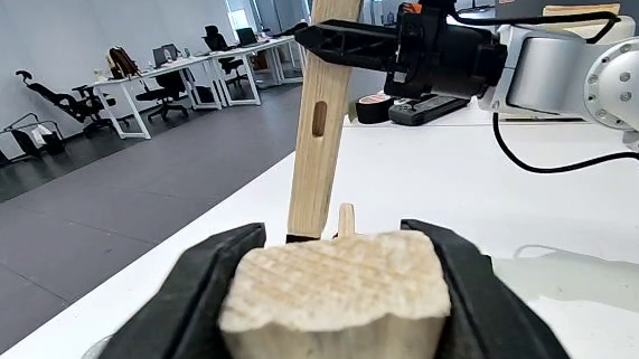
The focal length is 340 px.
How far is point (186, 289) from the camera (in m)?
0.063
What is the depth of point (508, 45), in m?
0.245
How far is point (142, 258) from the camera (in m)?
0.501
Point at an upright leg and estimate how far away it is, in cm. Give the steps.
Location: (336, 310)
Edges: (231, 354), (434, 354)
Apparent span = 434 - 231 = 203 px
Actual span ≈ 4.0 cm
Depth = focal length * actual span / apparent span = 340 * 4.0 / 203 = 6.7 cm
